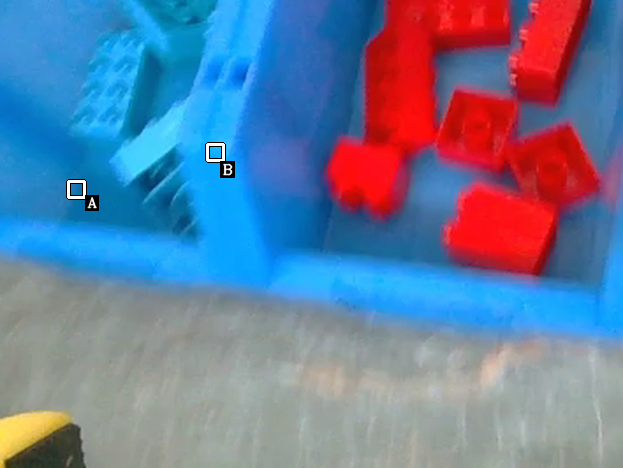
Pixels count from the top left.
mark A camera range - 39.1 cm.
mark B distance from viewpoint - 24.5 cm.
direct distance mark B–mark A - 17.4 cm.
